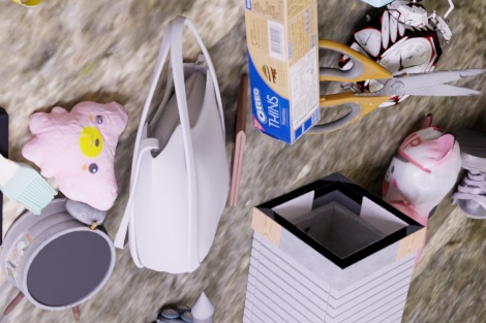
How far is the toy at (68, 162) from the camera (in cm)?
83.3
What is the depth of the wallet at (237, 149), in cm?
95.1
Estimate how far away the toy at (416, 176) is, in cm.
122.7
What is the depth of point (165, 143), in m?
0.82
